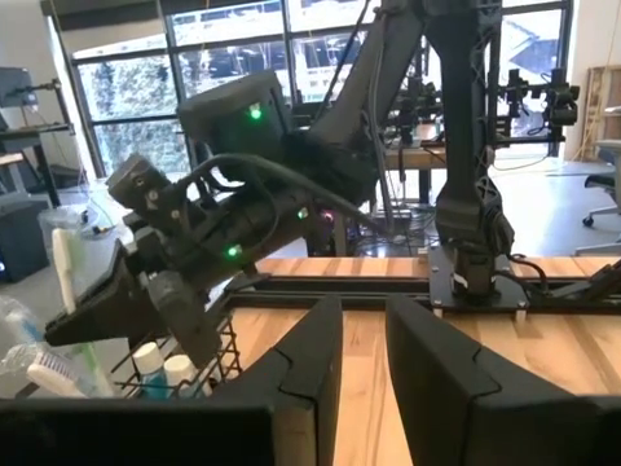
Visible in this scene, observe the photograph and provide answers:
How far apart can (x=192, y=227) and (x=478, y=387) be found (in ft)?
0.849

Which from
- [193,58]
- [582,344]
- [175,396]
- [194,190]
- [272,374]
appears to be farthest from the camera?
[193,58]

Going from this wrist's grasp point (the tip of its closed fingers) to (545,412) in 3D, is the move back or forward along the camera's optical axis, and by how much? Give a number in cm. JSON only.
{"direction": "back", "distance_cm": 6.8}

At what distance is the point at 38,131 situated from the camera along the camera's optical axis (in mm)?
3663

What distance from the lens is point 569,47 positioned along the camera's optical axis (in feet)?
11.644

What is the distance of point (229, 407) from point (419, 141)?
6.244 ft

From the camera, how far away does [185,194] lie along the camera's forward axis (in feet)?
0.951

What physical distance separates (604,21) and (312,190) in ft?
14.331

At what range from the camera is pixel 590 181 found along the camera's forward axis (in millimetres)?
2245

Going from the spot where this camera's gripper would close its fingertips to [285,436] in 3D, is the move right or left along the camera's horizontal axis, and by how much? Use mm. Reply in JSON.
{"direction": "left", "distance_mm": 17}

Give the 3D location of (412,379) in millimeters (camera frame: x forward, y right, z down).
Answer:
(81, 20, 29)

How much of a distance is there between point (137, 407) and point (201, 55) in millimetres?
5115

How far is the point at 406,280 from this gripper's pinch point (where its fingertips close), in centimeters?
54.9

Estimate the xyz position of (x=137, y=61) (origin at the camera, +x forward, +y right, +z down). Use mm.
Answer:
(4802, -1944, -1934)

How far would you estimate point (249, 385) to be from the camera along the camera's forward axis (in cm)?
6.1

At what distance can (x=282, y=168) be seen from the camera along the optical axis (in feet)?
0.986

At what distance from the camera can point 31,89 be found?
3760 millimetres

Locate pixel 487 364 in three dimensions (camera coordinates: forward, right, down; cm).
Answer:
(6.6, 2.9, 2.1)

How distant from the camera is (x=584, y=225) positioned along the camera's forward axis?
2740 millimetres

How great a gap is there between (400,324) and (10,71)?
180.35 inches

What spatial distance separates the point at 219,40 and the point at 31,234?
8.806ft

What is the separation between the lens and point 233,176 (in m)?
0.302

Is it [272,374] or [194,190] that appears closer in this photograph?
[272,374]

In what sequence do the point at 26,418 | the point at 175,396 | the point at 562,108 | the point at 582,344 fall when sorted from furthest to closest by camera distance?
the point at 562,108 → the point at 582,344 → the point at 175,396 → the point at 26,418

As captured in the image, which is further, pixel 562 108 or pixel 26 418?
pixel 562 108

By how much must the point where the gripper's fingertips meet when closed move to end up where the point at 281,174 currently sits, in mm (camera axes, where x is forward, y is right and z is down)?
(189, -35, -62)

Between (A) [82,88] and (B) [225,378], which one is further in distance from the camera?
(A) [82,88]
